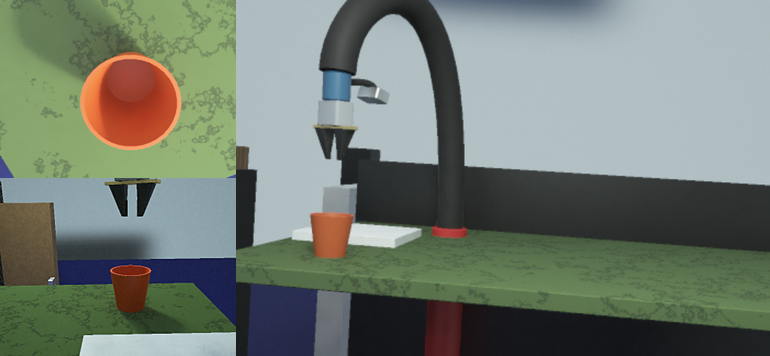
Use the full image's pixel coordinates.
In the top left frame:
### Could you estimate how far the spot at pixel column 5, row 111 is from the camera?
326 mm.

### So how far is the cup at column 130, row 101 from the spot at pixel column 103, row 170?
90 mm.

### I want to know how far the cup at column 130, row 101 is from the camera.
312 mm.

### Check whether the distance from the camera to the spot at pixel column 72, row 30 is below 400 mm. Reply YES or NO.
YES.

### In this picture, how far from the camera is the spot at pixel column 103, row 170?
343 mm.

